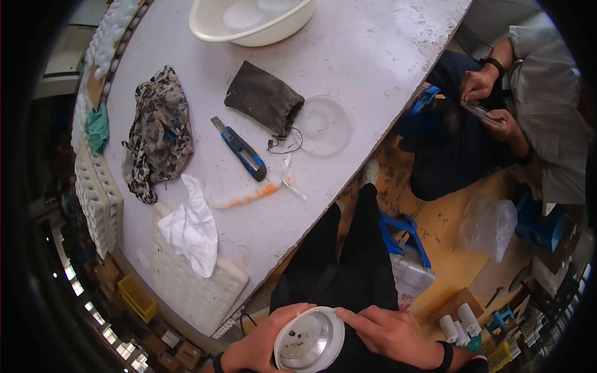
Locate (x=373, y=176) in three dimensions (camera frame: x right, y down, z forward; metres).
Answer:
(0.367, -0.056, 1.054)

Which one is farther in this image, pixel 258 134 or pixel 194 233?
pixel 194 233

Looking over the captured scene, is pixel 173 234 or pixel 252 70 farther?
pixel 173 234

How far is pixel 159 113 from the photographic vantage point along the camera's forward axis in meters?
0.330

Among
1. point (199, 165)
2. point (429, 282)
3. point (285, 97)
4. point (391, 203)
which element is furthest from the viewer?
point (391, 203)

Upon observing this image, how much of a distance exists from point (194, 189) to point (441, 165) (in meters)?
0.702

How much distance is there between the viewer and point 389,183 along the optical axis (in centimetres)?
110.4

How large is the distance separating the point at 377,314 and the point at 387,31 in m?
0.498

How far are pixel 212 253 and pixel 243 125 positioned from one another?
0.339m

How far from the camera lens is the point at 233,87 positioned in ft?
1.077

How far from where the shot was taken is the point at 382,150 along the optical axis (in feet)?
3.499

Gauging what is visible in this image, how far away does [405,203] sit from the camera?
3.685 feet

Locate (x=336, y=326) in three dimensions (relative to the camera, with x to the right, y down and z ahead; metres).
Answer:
(0.040, 0.209, 0.228)

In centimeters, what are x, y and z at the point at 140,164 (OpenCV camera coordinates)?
(-53.2, -6.8, 42.1)

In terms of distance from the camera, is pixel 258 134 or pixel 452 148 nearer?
pixel 258 134

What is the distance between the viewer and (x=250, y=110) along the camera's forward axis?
1.114ft

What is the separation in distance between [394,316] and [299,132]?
34.4 centimetres

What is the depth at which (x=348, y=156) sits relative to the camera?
1.181ft

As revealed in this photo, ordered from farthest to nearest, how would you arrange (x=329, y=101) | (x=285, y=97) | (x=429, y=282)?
1. (x=429, y=282)
2. (x=329, y=101)
3. (x=285, y=97)

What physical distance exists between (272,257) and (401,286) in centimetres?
51.2

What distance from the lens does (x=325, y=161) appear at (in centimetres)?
36.9

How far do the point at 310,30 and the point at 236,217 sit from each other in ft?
1.503

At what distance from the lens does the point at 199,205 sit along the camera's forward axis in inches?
16.65
